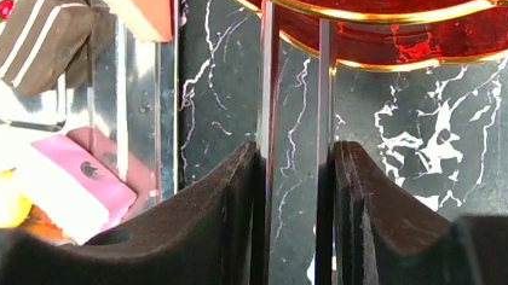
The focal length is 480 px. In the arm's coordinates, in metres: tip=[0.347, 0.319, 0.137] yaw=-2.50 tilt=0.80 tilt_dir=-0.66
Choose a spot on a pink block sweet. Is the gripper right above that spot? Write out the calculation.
Pink block sweet: pixel (62, 179)
Spot straight below the gripper: (359, 102)
Offset right in the image ≈ -0.172 m
Offset up in the image ≈ -0.048 m
Image right, in the arm's axes = (cos(yaw), sin(yaw)) = (cos(-2.50), sin(-2.50)) = (-0.801, -0.598)
Image up, in the arm's axes = (-sin(yaw), cos(yaw)) = (0.598, -0.801)
Move = offset right · image right + offset up · image up = -0.172 · (-0.801, -0.598) + (-0.048) · (0.598, -0.801) = (0.109, 0.141) m
New position = tip + move = (0.347, 0.319) + (0.109, 0.141) = (0.456, 0.460) m
Distance to move = √(0.109² + 0.141²) = 0.178 m
Lined up (within 0.02 m)? 0.178 ≥ 0.02, so no
